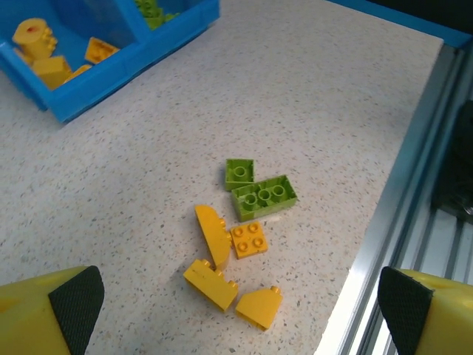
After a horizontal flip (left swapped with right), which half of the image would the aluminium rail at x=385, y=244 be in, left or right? left
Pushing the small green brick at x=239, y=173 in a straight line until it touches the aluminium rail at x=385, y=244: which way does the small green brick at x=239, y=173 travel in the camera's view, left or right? right
